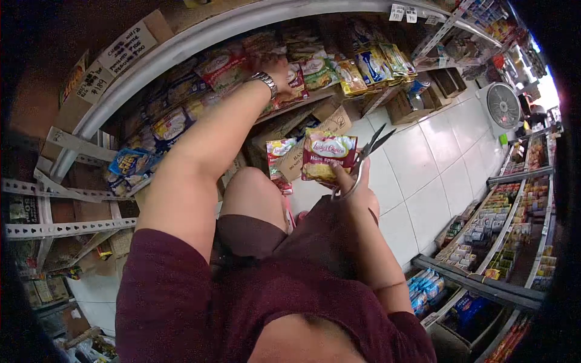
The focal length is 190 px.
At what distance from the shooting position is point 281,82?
352mm

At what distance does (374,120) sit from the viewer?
98.5 cm

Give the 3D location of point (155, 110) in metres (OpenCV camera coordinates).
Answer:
(-0.328, -0.172, 0.363)

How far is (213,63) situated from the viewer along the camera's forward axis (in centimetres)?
35.4

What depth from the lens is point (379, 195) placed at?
38.76 inches

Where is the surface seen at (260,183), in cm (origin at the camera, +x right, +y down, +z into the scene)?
(-6.7, 1.4, 50.0)

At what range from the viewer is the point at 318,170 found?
1.257 feet

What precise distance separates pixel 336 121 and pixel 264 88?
13.86 inches

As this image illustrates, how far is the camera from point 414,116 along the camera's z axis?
3.091 ft

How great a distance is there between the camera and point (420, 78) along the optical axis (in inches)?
28.60

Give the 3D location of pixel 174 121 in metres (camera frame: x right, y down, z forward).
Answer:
(-0.279, -0.144, 0.393)

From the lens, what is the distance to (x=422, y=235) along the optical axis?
0.901 m

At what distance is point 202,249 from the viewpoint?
197 mm
